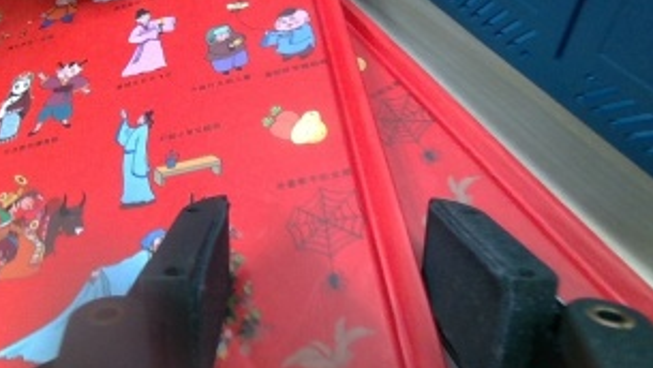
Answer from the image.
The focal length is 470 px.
Between the point at [247, 174] and the point at [457, 266], which is nearer the lens? -> the point at [457, 266]
Which one is less deep in the scene, the point at [155, 7] or the point at [213, 259]? -> the point at [213, 259]
The point at [131, 131] and the point at [155, 7]: distance, in mm? -> 67 mm
Distance, the point at [247, 174] to the point at [457, 266], in mm? -> 56 mm
